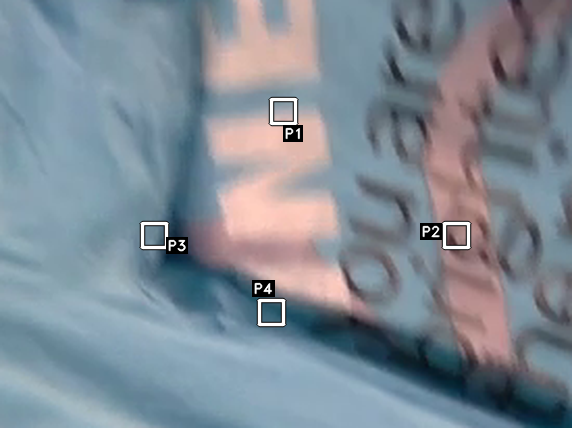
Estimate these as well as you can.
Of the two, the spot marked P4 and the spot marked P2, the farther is the spot marked P4.
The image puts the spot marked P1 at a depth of 7.4 inches.
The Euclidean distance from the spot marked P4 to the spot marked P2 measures 2.1 inches.
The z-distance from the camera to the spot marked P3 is 8.6 inches.
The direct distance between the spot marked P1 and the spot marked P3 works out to 2.1 inches.
